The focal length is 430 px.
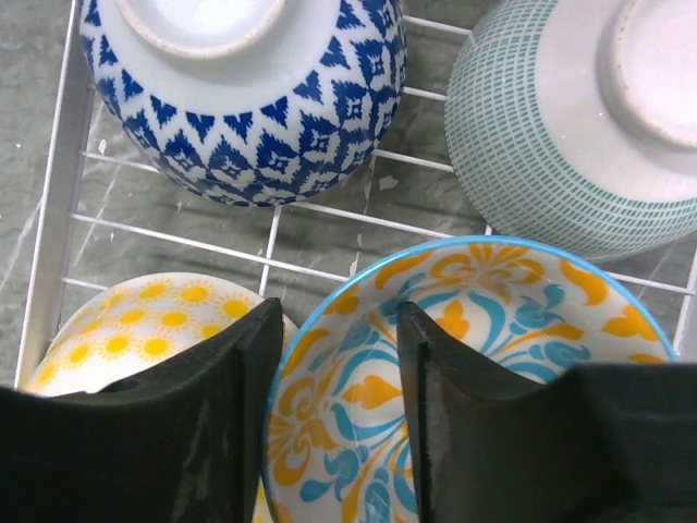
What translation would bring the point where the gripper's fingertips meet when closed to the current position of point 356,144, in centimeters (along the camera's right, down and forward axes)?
(0.3, -5.7, 0.2)

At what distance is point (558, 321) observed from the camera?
0.141 metres

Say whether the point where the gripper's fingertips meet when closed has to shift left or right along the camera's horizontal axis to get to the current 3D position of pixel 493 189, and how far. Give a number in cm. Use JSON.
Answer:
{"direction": "right", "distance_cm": 5.1}

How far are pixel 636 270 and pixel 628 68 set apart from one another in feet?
0.450

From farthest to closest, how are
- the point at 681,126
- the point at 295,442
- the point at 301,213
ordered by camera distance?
the point at 301,213
the point at 295,442
the point at 681,126

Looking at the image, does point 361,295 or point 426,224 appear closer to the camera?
point 361,295

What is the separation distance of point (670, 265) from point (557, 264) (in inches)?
5.40

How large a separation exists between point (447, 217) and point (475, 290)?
0.250 feet

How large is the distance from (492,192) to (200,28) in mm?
104

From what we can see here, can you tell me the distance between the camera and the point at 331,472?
0.476 feet

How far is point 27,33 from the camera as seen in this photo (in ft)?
0.689

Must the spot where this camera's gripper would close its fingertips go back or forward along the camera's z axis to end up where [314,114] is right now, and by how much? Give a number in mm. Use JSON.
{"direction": "back", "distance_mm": 20}

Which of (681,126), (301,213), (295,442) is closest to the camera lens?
(681,126)

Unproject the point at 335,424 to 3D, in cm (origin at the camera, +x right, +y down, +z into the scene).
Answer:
(-0.7, 5.9, 15.3)

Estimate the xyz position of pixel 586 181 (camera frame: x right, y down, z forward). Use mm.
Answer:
(68, -23, 127)

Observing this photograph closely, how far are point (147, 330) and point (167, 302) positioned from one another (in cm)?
1.4

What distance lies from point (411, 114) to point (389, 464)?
0.515 ft

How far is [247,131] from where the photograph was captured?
5.01 inches

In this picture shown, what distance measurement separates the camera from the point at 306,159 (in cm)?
14.1

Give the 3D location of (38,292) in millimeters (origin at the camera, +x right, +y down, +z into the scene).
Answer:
(-124, 13, 165)

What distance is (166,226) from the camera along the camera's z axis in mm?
215

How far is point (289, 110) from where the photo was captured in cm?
12.6

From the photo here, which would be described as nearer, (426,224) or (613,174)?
(613,174)

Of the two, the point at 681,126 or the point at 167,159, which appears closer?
the point at 681,126

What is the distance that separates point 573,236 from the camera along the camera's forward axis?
0.143 meters

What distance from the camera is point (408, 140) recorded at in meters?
0.211

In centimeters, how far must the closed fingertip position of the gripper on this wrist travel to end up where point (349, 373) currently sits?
2.6
